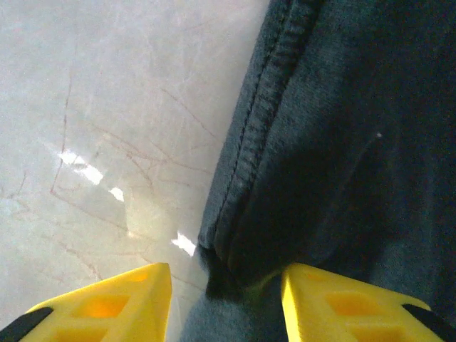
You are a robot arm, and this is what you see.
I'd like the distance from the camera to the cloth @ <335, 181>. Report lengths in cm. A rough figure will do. 8 cm
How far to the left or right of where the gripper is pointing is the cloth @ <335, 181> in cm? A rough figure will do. 3 cm to the right
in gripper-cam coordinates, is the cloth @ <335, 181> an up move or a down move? up
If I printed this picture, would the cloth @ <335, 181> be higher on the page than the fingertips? yes
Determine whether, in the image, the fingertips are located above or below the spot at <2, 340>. above
